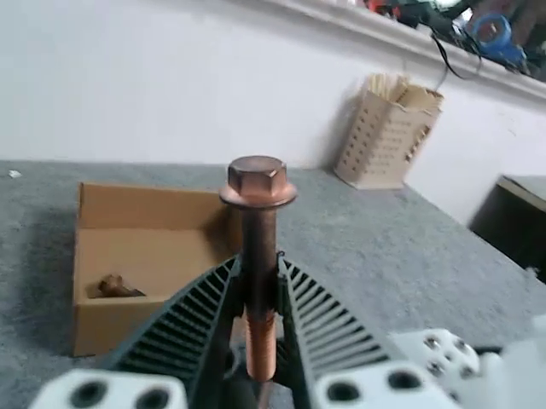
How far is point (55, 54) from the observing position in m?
0.391

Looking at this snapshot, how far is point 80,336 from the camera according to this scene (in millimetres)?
250

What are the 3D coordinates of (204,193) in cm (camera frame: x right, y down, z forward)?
(-7.1, -1.2, 40.0)

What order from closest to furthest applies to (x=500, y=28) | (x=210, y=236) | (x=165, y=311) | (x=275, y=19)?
1. (x=165, y=311)
2. (x=210, y=236)
3. (x=275, y=19)
4. (x=500, y=28)

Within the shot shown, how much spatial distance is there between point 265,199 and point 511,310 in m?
0.497

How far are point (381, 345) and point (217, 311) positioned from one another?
4.2 cm

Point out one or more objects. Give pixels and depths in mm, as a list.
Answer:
- copper bolt [258,222]: 104 mm

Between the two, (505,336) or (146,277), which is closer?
(146,277)

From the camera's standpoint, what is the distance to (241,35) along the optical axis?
1.553ft

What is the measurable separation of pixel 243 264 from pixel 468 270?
0.507 meters

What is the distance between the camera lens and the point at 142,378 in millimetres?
77

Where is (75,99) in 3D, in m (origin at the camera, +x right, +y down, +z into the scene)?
(-0.216, -0.116, 0.424)

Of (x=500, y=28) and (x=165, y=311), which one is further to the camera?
(x=500, y=28)

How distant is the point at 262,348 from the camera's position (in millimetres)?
123

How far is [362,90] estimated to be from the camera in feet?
2.043

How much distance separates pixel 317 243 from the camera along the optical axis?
481 mm

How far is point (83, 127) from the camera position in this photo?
446 mm

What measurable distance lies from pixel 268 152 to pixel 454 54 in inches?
13.69
